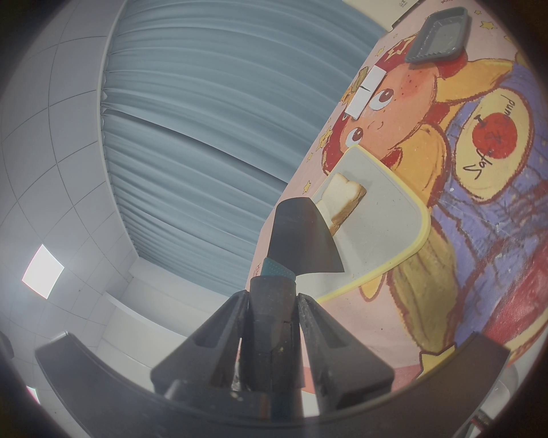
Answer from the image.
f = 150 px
**Locate the knife with one point. Not visible? Then just say "can't see it".**
(303, 240)

**Point to the board. Not visible? Then just say "can't see it".**
(388, 228)

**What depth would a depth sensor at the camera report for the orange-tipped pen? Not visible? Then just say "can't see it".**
can't see it

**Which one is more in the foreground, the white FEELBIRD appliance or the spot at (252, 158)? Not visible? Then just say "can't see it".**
can't see it

